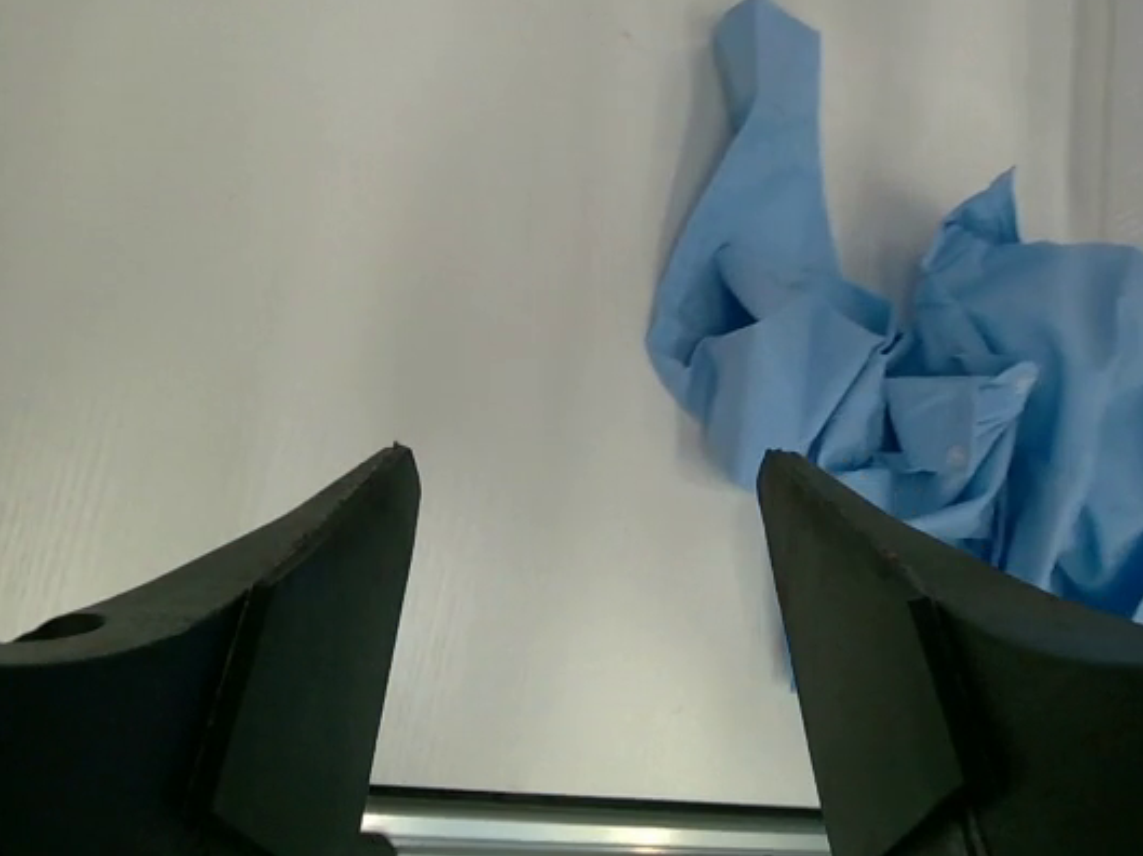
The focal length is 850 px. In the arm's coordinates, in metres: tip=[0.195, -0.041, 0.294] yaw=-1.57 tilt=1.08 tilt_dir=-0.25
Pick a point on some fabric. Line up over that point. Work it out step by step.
Fabric: pixel (1079, 400)
Where the gripper would land: (347, 487)
Offset right in the picture ≈ 0.338 m
Offset up in the picture ≈ 0.049 m
Picture right, in the arm's axes = (cos(yaw), sin(yaw)) = (cos(-1.57), sin(-1.57)) = (0.001, -1.000)
Picture up, in the arm's axes = (-sin(yaw), cos(yaw)) = (1.000, 0.001)
Move = offset right × picture right + offset up × picture up = 0.338 × (0.001, -1.000) + 0.049 × (1.000, 0.001) = (0.049, -0.338) m
Target = tip + move = (0.195, -0.041) + (0.049, -0.338) = (0.244, -0.379) m
Distance to move = √(0.049² + (-0.338)²) = 0.342 m
Lined up already (within 0.02 m)? 0.342 ≥ 0.02, so no
